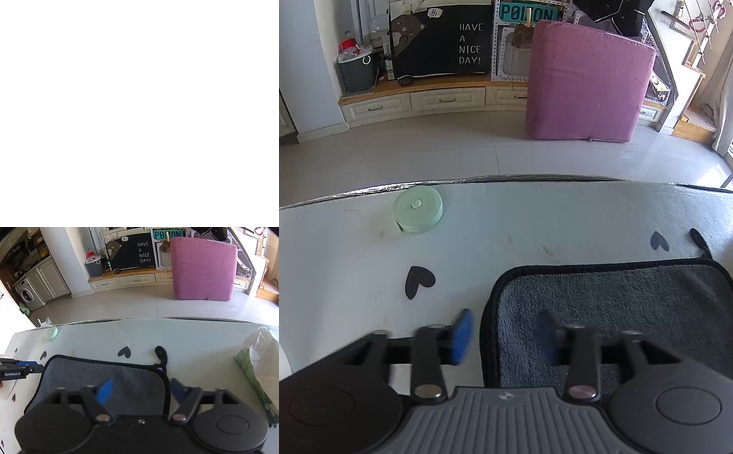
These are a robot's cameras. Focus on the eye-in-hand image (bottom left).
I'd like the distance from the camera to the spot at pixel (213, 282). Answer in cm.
The camera is 114.7 centimetres from the spot at pixel (213, 282).

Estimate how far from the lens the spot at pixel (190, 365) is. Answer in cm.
Approximately 22.2 centimetres.

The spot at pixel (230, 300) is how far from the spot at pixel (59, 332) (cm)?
They're about 179.9 centimetres apart.

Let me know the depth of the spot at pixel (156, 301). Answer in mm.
Roughly 1449 millimetres.

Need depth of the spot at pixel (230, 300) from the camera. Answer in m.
The camera is 1.314 metres from the spot at pixel (230, 300).

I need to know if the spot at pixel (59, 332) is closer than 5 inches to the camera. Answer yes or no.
no

